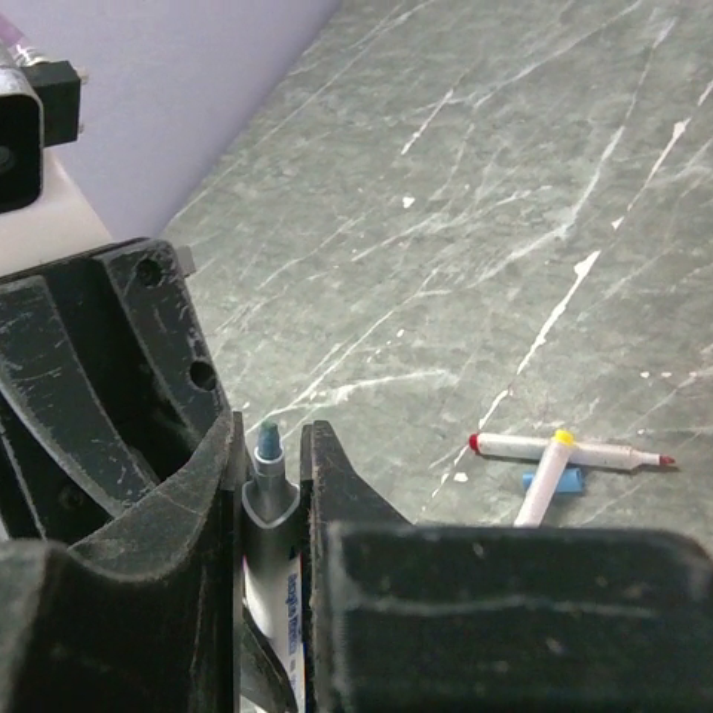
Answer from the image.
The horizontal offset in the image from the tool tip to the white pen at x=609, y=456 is 168 mm to the right.
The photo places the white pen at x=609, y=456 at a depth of 347 mm.
